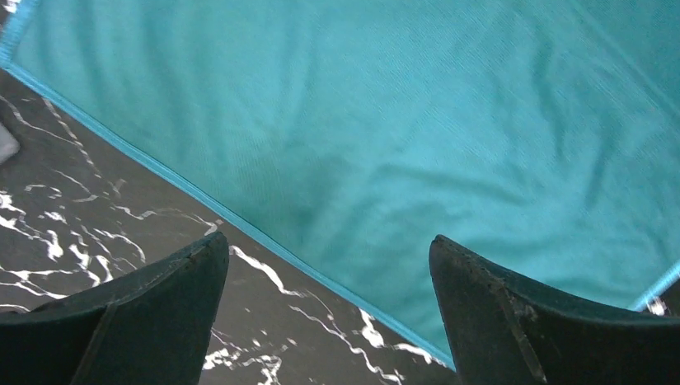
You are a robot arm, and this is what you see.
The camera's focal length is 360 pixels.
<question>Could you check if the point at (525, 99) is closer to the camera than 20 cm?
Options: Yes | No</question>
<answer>No</answer>
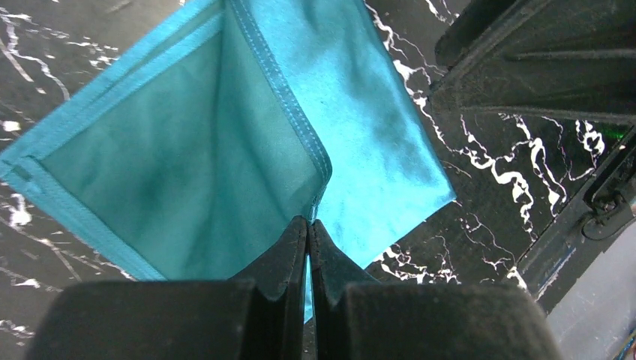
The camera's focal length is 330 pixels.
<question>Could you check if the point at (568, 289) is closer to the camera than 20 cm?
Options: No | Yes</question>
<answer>No</answer>
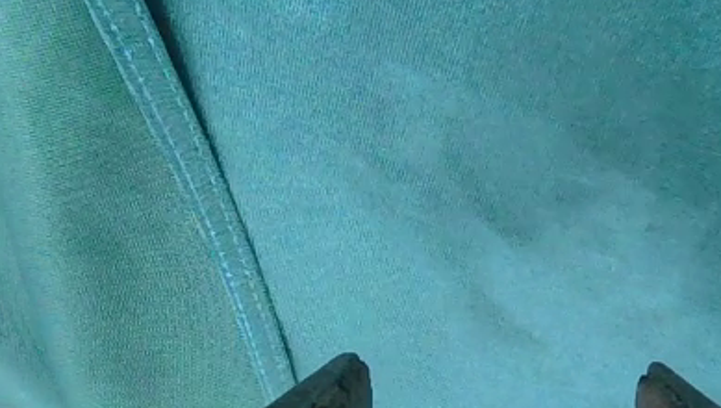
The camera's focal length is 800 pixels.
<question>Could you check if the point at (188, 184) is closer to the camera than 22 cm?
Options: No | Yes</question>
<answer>Yes</answer>
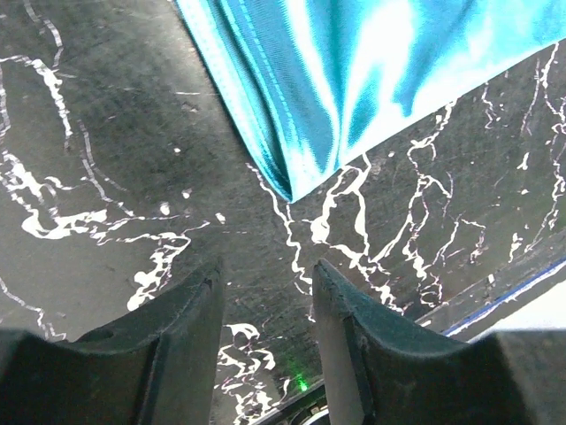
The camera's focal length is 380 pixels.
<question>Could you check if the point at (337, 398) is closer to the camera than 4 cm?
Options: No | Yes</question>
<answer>No</answer>
